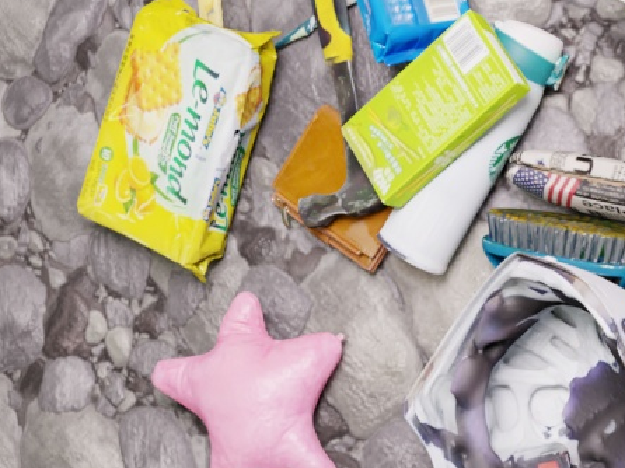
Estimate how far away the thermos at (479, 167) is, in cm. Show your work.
Edges: (539, 28), (410, 266)
Physical span parallel to the image plane: about 23.0 cm
Span in the image = sqrt((539 - 410)^2 + (266 - 28)^2) = 271 px
Focal length: about 1290 px
Distance = focal length * physical span / span in the image = 1290 * 23.0 / 271 = 109.5 cm
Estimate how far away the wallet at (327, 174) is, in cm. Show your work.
Edges: (274, 178), (386, 253)
Physical span parallel to the image plane: about 12.2 cm
Span in the image = sqrt((386 - 274)^2 + (253 - 178)^2) = 135 px
Distance = focal length * physical span / span in the image = 1290 * 12.2 / 135 = 116.6 cm
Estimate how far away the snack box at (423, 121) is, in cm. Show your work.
Edges: (365, 174), (504, 48)
Physical span parallel to the image plane: about 15.6 cm
Span in the image = sqrt((504 - 365)^2 + (174 - 48)^2) = 188 px
Distance = focal length * physical span / span in the image = 1290 * 15.6 / 188 = 107.0 cm
